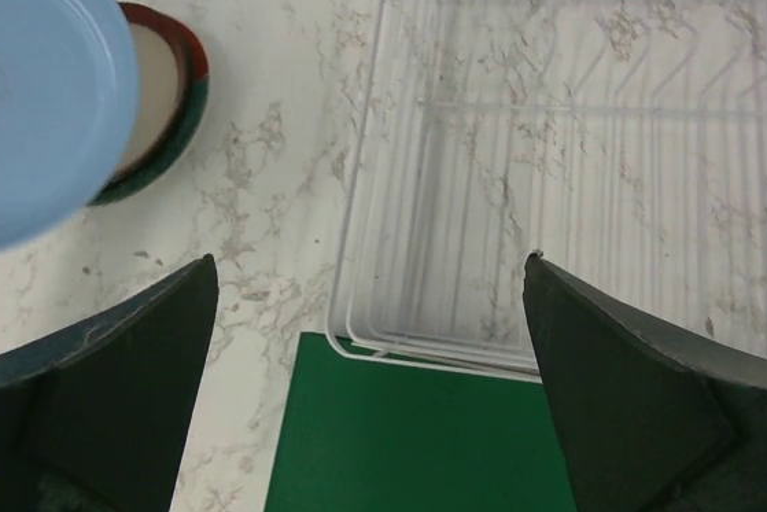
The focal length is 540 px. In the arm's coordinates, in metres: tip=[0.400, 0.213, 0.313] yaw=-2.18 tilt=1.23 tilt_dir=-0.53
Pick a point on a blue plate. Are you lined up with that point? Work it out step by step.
Blue plate: at (39, 59)
Going straight down, the gripper lands at: (459, 349)
Gap right in the image ≈ -0.237 m
Gap up in the image ≈ 0.168 m
Image right, in the arm's axes = (cos(yaw), sin(yaw)) = (cos(-2.18), sin(-2.18)) = (-0.572, -0.820)
Image up, in the arm's axes = (-sin(yaw), cos(yaw)) = (0.820, -0.572)
Move = gap right × image right + gap up × image up = -0.237 × (-0.572, -0.820) + 0.168 × (0.820, -0.572) = (0.273, 0.098) m
Goal = tip + move = (0.400, 0.213) + (0.273, 0.098) = (0.673, 0.311) m
Distance to move = √(0.273² + 0.098²) = 0.290 m
Lined up (within 0.02 m)? 0.290 ≥ 0.02, so no
